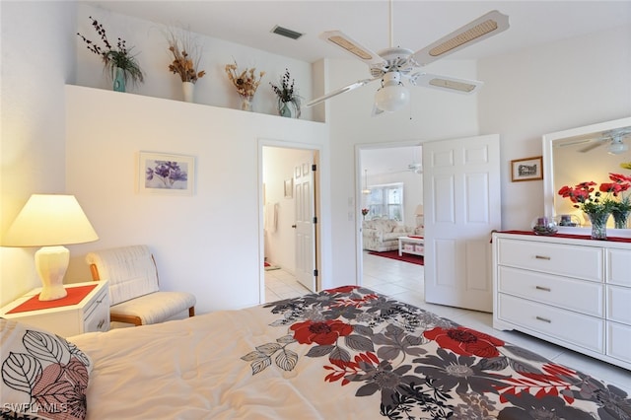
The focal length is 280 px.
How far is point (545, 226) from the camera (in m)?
2.541
